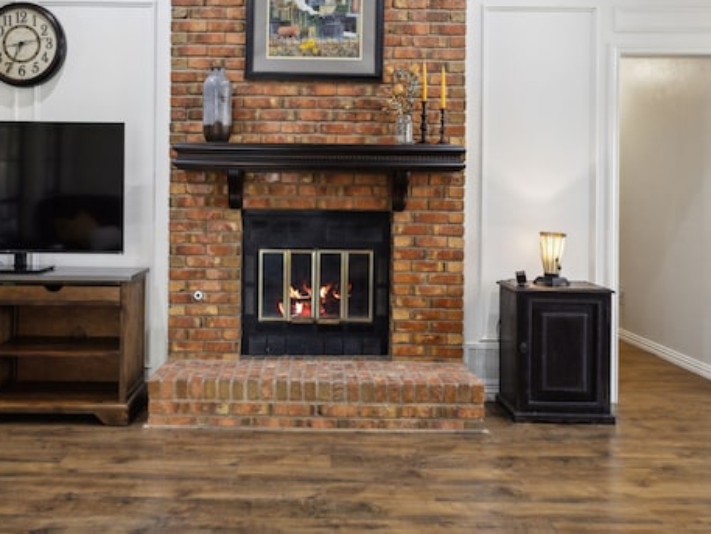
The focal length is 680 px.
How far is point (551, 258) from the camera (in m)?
3.586
